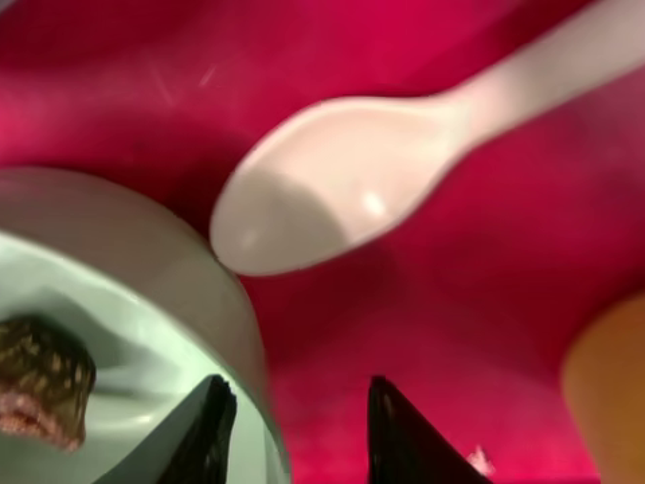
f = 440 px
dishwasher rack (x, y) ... Not visible.
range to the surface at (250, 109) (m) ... 0.095
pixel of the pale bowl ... (126, 256)
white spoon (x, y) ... (407, 155)
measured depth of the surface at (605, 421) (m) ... 0.108
